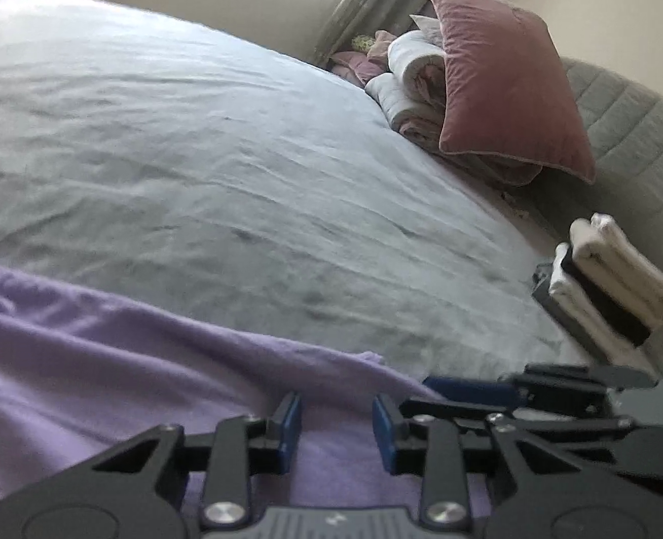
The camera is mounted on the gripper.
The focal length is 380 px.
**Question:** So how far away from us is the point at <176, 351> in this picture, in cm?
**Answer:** 13.8 cm.

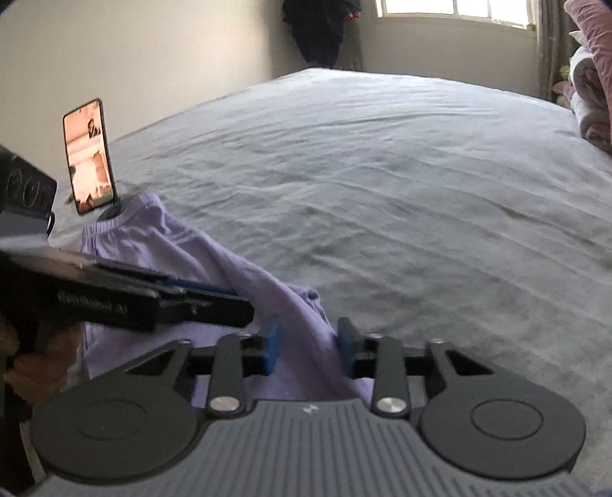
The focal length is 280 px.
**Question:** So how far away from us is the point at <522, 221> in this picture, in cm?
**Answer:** 22.7 cm.

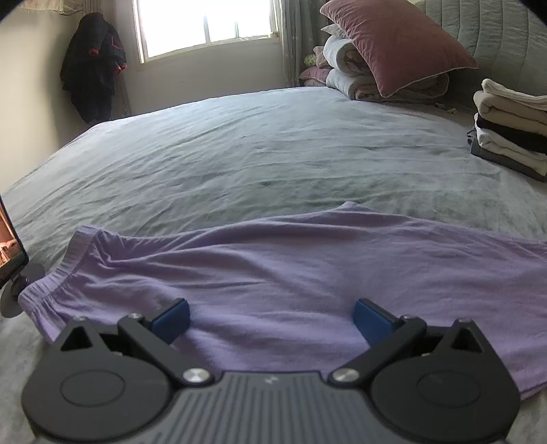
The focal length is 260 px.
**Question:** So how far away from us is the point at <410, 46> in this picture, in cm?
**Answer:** 56.6 cm.

